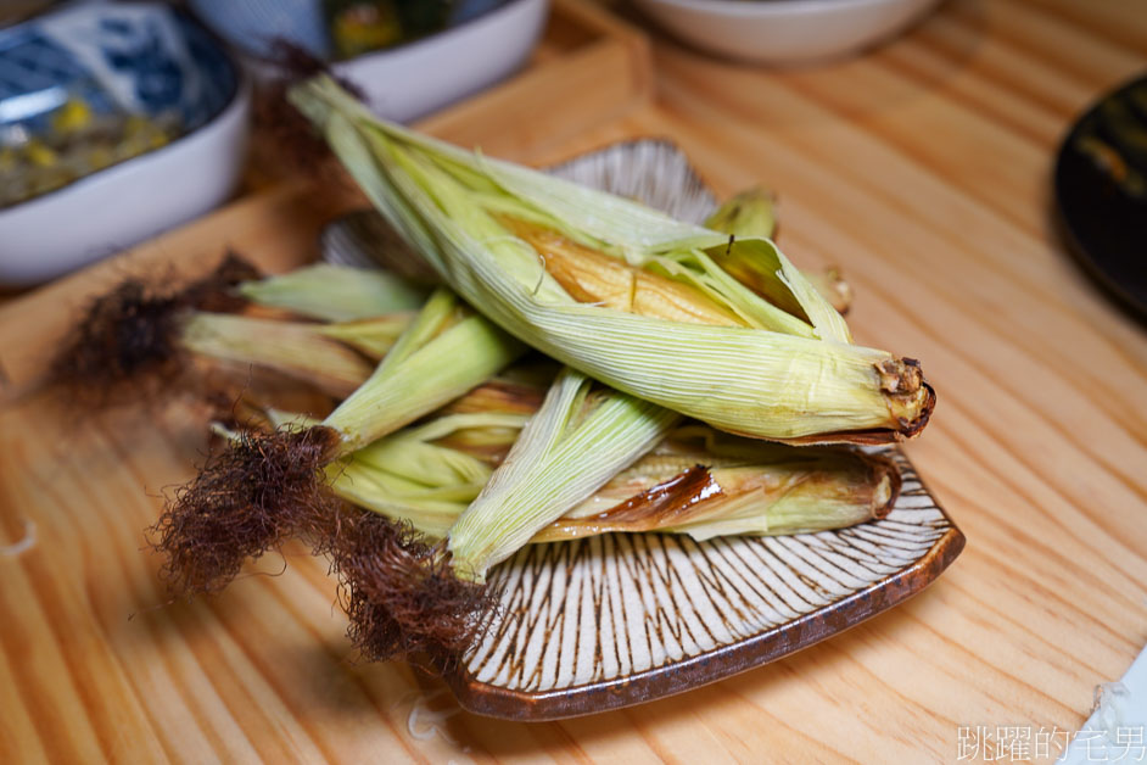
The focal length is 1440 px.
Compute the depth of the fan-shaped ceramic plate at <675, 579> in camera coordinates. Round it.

about 38 centimetres

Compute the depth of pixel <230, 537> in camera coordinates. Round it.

about 35 centimetres

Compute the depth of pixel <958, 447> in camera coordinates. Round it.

about 43 centimetres

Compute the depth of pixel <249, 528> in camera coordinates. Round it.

about 35 centimetres

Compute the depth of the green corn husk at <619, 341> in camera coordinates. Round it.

about 37 centimetres

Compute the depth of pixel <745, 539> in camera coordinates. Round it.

about 38 centimetres

